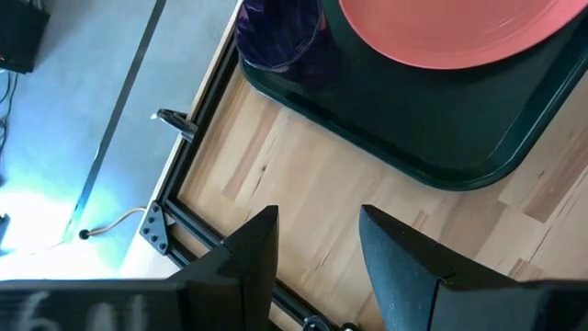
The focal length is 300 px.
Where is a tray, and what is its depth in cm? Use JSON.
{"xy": [452, 123], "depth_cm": 31.5}
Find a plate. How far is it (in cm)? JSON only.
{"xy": [432, 33], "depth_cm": 32.0}
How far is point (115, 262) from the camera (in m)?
1.721
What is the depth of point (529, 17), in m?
0.282
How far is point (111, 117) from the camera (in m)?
1.769
